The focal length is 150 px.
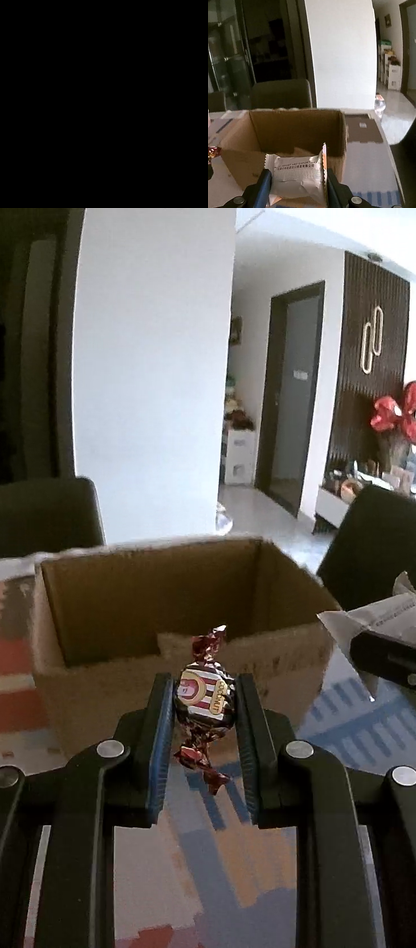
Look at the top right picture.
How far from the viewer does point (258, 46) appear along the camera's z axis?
157.7cm

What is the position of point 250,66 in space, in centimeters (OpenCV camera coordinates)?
(-71.0, -47.3, 160.3)

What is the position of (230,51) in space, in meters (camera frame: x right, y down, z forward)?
(-0.989, -0.714, 1.576)

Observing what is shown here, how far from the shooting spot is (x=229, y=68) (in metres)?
1.69

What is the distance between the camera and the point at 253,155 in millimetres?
209

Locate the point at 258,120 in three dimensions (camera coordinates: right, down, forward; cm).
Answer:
(-13.8, 4.1, 35.8)

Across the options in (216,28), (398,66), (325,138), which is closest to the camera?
(325,138)

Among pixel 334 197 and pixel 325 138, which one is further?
pixel 325 138

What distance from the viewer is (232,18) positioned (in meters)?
1.38

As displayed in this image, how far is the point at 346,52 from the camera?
1277 millimetres

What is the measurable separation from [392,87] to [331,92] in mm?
2503

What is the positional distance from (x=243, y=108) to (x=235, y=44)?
90.0 cm

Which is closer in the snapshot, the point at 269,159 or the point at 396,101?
the point at 269,159

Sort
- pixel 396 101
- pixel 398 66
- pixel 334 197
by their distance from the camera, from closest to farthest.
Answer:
pixel 334 197 → pixel 396 101 → pixel 398 66

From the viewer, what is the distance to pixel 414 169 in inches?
20.88

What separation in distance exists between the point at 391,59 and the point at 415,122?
321.3 centimetres

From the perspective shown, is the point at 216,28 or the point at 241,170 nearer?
the point at 241,170

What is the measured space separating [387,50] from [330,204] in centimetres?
412.7

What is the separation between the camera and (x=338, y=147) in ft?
1.14

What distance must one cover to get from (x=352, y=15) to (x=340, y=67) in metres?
0.53

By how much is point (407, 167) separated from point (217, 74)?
226.9cm

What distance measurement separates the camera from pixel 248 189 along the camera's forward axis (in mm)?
75

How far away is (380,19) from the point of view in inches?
148.79
